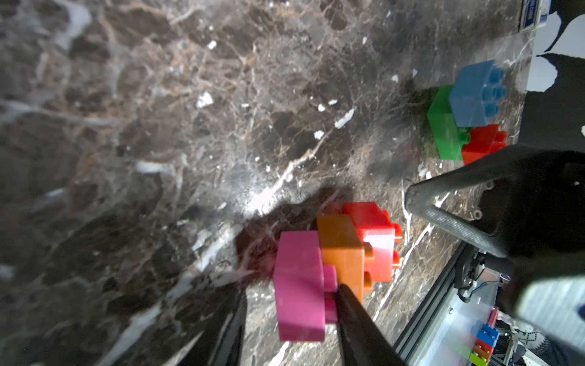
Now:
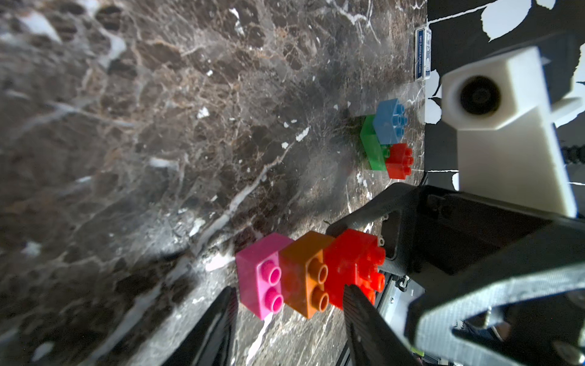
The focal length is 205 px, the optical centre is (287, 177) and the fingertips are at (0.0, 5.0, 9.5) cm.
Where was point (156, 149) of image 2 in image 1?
[143, 151]
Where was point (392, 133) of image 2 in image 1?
[477, 110]
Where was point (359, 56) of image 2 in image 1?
[437, 2]
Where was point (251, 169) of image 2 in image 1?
[272, 168]
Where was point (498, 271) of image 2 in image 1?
out of view
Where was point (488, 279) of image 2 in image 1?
out of view
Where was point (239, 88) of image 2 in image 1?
[254, 63]
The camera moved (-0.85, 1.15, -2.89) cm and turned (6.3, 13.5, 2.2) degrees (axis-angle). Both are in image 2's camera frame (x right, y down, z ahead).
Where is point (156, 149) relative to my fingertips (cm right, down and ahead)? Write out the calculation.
Match in image 1: (143, 151)
Lens distortion: small
With the camera's turn undone = (143, 151) rotated by (-6.3, -13.5, -2.2) degrees = (56, 178)
Disparity in x = 56 - 156 = -100 px
Pixels from centre = 56 - 287 = -231 px
Depth = (focal length · move right - pixels from centre · move ahead) / disparity = (205 · (-0.85) - (-231) · (-2.89)) / (-100) = (-174.25 - 667.59) / (-100) = -841.84 / (-100) = 8.4 cm
Right of the camera = (x - centre x) · depth / focal length = (156 - 287) · 8.4 / 205 = -5.4 cm
Down from the camera = (y - centre y) · depth / focal length = (149 - 177) · 8.4 / 205 = -1.1 cm
From the fingertips = (right, down, depth) - fingertips = (-5.4, -1.1, 8.4) - (0.0, 5.0, 9.5) = (-5.4, -6.1, -1.1) cm
Would closing now pinch that exact spot? no
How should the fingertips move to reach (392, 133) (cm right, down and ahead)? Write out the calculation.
Match in image 1: (477, 110)
Lens distortion: small
With the camera's turn undone = (477, 110) rotated by (-6.3, -13.5, -2.2) degrees = (397, 138)
Disparity in x = 397 - 392 = 5 px, too small to triangulate
Estimated depth ≈ 21.6 cm
Right of the camera ≈ 11.2 cm
Down from the camera ≈ -4.4 cm
From the fingertips = (right, down, depth) - fingertips = (11.2, -4.4, 21.6) - (0.0, 5.0, 9.5) = (11.2, -9.4, 12.1) cm
Would closing now pinch that exact spot? no
